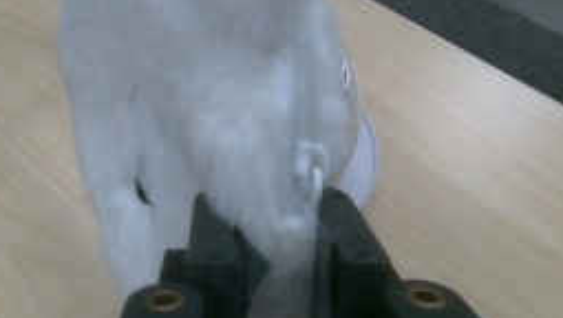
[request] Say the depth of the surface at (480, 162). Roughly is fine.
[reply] In camera coordinates, the surface at (480, 162) has a depth of 35 centimetres.
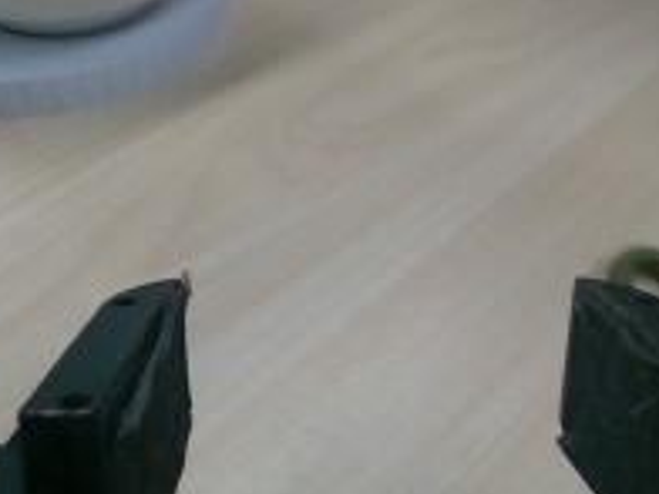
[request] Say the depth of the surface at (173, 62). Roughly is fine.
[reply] In camera coordinates, the surface at (173, 62) has a depth of 28 centimetres.
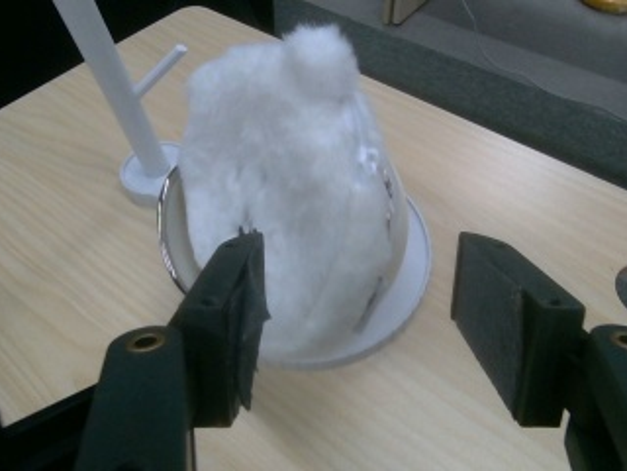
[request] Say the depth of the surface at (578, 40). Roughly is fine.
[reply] In camera coordinates, the surface at (578, 40) has a depth of 146 centimetres.
